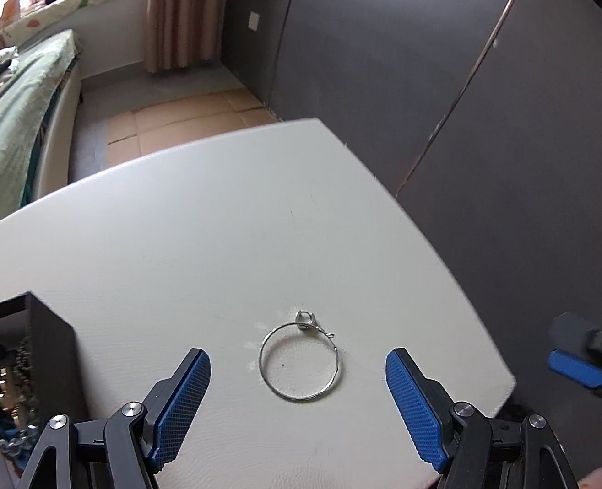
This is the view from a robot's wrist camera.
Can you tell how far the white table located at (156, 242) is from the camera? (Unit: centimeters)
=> 19.2 centimeters
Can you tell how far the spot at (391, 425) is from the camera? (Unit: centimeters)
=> 15.0 centimeters
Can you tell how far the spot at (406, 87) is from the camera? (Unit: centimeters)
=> 55.3 centimeters
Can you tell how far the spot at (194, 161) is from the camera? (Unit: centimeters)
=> 24.8 centimeters
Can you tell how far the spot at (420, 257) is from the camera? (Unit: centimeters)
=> 23.3 centimeters
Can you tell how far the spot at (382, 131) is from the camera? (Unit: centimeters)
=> 67.0 centimeters
